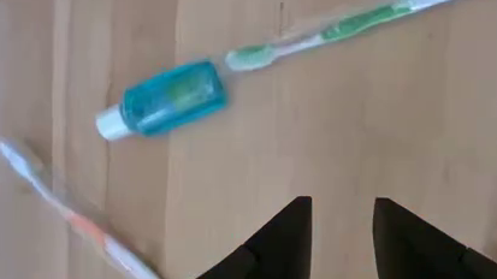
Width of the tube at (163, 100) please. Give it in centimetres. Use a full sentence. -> The tube at (163, 100) measures 3.8 cm across.
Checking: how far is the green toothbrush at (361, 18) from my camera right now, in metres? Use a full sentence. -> The range from the camera to the green toothbrush at (361, 18) is 0.257 m.
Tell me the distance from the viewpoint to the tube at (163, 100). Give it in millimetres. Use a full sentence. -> In this image, the depth of the tube at (163, 100) is roughly 263 mm.
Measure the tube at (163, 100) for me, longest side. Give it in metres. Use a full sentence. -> The maximum extent of the tube at (163, 100) is roughly 0.094 m.
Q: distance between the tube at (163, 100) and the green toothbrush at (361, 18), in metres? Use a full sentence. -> Between the tube at (163, 100) and the green toothbrush at (361, 18), the distance is 0.144 m.
